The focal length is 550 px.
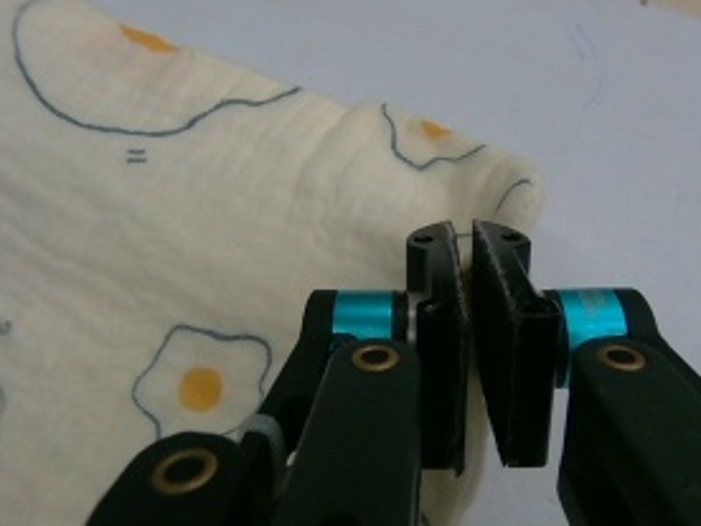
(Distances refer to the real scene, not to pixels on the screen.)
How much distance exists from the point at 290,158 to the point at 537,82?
0.092 metres

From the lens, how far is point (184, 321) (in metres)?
0.133

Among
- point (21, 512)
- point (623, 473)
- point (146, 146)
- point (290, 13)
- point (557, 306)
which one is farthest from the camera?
point (290, 13)

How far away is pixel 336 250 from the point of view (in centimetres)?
14.1

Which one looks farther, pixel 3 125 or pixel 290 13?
pixel 290 13

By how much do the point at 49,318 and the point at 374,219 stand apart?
0.082 m

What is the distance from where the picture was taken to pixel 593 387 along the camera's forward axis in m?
0.063

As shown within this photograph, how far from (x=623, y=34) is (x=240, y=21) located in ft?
0.476

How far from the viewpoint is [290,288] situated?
135 millimetres

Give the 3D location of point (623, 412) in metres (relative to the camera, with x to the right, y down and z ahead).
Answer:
(0.030, 0.016, 0.058)

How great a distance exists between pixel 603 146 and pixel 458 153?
5.2 centimetres

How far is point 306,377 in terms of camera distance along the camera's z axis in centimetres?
7.5

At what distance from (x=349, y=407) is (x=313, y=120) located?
12.4 centimetres

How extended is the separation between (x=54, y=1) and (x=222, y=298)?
0.465ft

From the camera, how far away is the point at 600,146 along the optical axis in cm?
17.0

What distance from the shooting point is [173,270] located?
0.141 meters

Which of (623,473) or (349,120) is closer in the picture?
(623,473)

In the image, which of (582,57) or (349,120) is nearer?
(349,120)

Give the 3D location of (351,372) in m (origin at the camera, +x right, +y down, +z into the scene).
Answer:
(0.000, 0.013, 0.068)

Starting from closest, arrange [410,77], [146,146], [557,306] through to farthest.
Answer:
[557,306], [146,146], [410,77]

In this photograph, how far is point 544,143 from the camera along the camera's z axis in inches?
6.76

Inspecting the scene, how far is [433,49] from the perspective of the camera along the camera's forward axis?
198 millimetres

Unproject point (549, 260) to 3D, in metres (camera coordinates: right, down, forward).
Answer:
(0.056, -0.001, 0.150)
